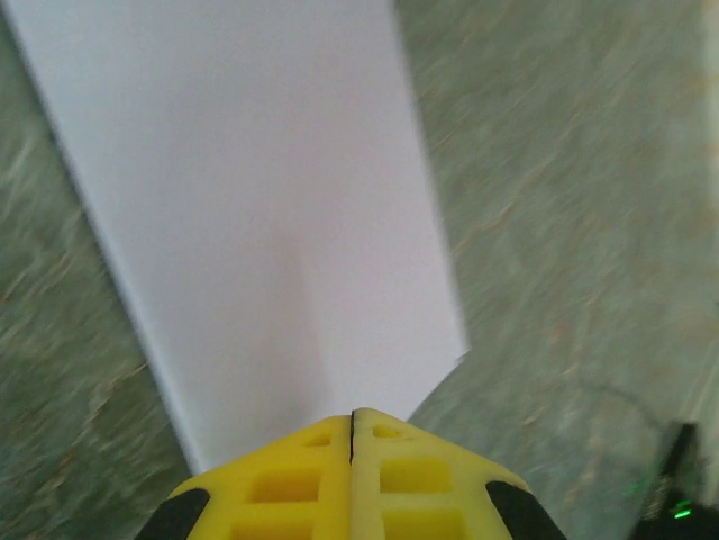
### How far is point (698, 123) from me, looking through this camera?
37.9 centimetres

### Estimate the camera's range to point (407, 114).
13.5 centimetres

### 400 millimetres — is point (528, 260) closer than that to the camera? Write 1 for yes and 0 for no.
1

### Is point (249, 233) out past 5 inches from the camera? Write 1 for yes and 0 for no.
0

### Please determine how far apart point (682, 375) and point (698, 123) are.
21.6 centimetres

